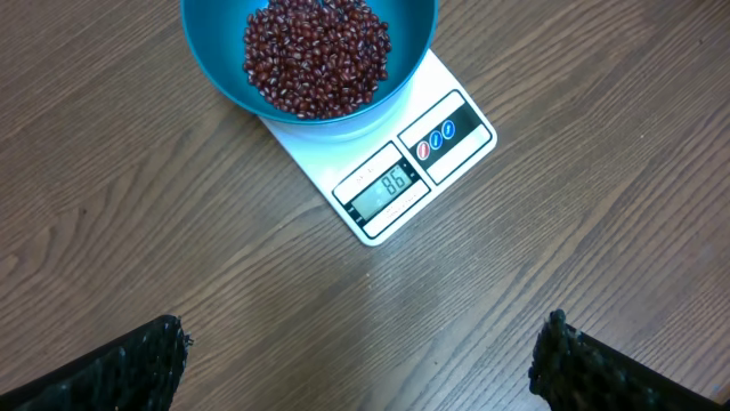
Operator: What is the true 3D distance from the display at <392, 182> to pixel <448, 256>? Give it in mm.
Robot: 84 millimetres.
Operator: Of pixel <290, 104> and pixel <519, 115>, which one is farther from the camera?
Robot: Pixel <519, 115>.
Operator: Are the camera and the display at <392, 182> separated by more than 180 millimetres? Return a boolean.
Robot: True
